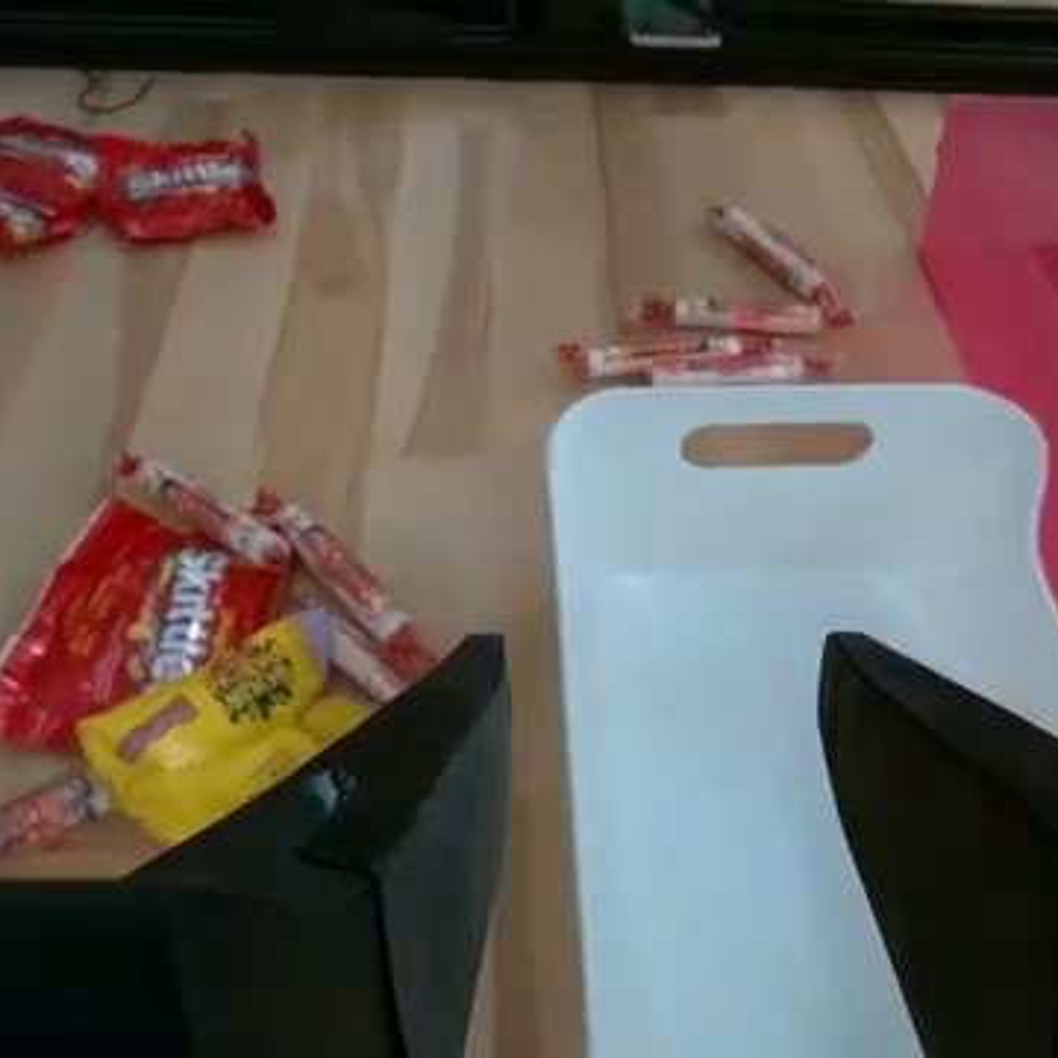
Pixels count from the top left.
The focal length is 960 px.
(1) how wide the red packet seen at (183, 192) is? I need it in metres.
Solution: 0.072 m
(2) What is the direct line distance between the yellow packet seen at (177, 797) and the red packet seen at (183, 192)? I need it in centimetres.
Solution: 29.7 cm
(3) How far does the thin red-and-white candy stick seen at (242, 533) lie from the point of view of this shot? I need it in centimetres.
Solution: 30.7 cm
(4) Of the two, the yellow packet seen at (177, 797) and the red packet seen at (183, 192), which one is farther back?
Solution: the red packet
